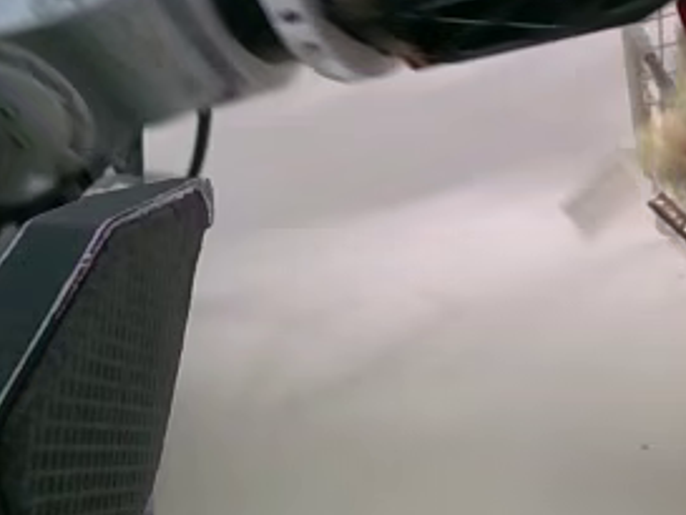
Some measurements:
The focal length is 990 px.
**Question:** What depth would a depth sensor at the camera report for point column 456, row 513?
**Answer:** As far as I can tell, point column 456, row 513 is 30.8 cm from the camera.

**Question:** What's the depth of point column 237, row 234 in this frame?
**Answer:** Measured from the camera, point column 237, row 234 is 42.9 cm away.

**Question:** What's the range from the camera to point column 89, row 237?
**Answer:** In this image, the depth of point column 89, row 237 is roughly 8.0 cm.

**Question:** What is the distance between point column 453, row 398 and point column 536, row 347, measured point to point?
**Answer:** Measured in 3D, the distance from point column 453, row 398 to point column 536, row 347 is 3.3 cm.

**Question:** For this image, determine the depth of point column 541, row 395.
**Answer:** The photo places point column 541, row 395 at a depth of 32.5 cm.

**Question:** From this vantage point, how far off is point column 536, row 347?
**Answer:** The camera sees point column 536, row 347 at a depth of 33.9 cm.

**Question:** what depth is point column 247, row 393 at
**Answer:** Point column 247, row 393 has a depth from the camera of 36.6 cm.

**Question:** Estimate the camera's range to point column 453, row 398.
**Answer:** Relative to the camera, point column 453, row 398 sits at a depth of 33.7 cm.

